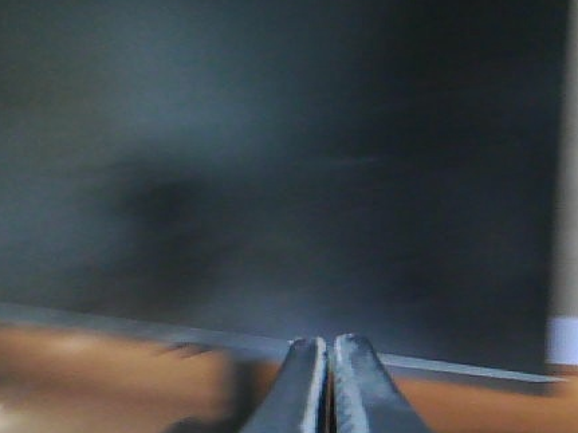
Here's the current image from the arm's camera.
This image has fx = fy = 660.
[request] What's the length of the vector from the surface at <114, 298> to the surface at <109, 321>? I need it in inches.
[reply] around 0.8in
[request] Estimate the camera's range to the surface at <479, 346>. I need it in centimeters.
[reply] around 43.2cm
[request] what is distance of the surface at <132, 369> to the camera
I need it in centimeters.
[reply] around 75.5cm
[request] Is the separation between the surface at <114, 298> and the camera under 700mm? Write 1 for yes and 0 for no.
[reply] 1
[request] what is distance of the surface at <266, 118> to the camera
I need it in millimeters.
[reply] around 444mm
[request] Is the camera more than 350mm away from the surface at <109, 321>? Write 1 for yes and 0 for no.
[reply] 1
